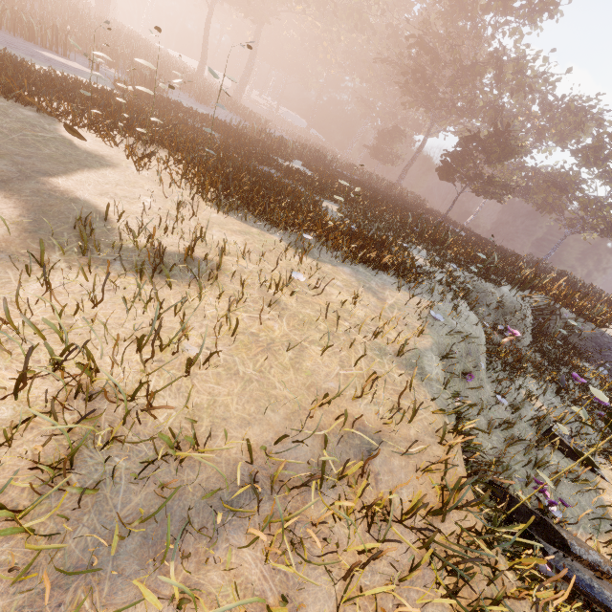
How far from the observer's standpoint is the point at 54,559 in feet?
5.33

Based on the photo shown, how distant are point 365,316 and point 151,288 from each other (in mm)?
3005

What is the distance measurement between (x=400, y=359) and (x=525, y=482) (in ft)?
9.27

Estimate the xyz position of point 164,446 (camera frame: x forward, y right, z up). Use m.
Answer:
(2.07, -0.95, -0.95)

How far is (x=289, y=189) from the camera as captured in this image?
348 inches

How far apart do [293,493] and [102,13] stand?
5432 cm

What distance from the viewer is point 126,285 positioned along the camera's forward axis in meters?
3.56

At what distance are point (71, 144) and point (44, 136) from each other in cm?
40

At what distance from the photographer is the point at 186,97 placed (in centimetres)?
2727

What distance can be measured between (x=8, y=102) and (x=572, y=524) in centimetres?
1203

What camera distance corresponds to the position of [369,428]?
9.89ft

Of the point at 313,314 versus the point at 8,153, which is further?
the point at 8,153

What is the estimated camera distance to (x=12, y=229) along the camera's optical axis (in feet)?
12.0

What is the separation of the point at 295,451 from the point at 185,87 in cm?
3736

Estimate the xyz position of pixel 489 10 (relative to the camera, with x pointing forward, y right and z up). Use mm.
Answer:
(31281, 18720, 30157)

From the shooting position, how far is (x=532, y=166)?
39.8 m

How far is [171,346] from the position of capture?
297cm

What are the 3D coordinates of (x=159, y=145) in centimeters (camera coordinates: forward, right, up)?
(777, -373, 407)

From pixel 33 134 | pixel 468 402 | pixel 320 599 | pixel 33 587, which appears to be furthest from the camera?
pixel 33 134

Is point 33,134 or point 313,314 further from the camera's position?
point 33,134

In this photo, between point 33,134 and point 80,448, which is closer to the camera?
point 80,448

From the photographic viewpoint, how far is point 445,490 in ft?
8.89

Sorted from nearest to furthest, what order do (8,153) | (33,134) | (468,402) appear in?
(468,402) → (8,153) → (33,134)
